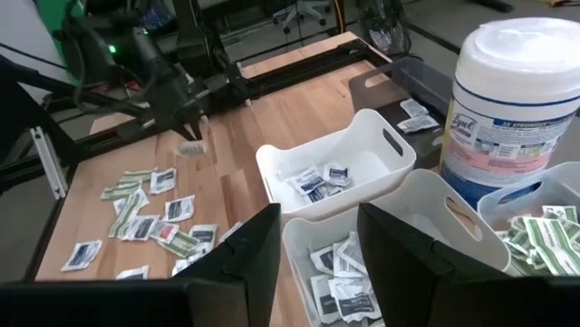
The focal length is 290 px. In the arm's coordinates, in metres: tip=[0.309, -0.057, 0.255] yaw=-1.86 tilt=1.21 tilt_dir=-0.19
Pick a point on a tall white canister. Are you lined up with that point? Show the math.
Tall white canister: at (517, 85)
Going straight down, the gripper lands: below the image
Offset right in the image ≈ 0.163 m
Offset up in the image ≈ 0.157 m
Image right, in the arm's axes = (cos(yaw), sin(yaw)) = (cos(-1.86), sin(-1.86)) = (-0.285, -0.958)
Image up, in the arm's axes = (-sin(yaw), cos(yaw)) = (0.958, -0.285)
Move = offset right * image right + offset up * image up = 0.163 * (-0.285, -0.958) + 0.157 * (0.958, -0.285) = (0.104, -0.201) m
Target = tip + move = (0.309, -0.057) + (0.104, -0.201) = (0.413, -0.258) m
Distance to move = sqrt(0.104^2 + (-0.201)^2) = 0.226 m
Lined up (within 0.02 m)? 0.226 >= 0.02, so no
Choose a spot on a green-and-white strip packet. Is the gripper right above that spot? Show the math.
Green-and-white strip packet: at (550, 242)
Going straight down, the gripper lands: below the image
Offset right in the image ≈ 0.201 m
Offset up in the image ≈ 0.098 m
Image right, in the arm's axes = (cos(yaw), sin(yaw)) = (cos(-1.86), sin(-1.86)) = (-0.285, -0.958)
Image up, in the arm's axes = (-sin(yaw), cos(yaw)) = (0.958, -0.285)
Move = offset right * image right + offset up * image up = 0.201 * (-0.285, -0.958) + 0.098 * (0.958, -0.285) = (0.037, -0.220) m
Target = tip + move = (0.309, -0.057) + (0.037, -0.220) = (0.346, -0.277) m
Distance to move = sqrt(0.037^2 + (-0.220)^2) = 0.223 m
Lined up (within 0.02 m)? 0.223 >= 0.02, so no
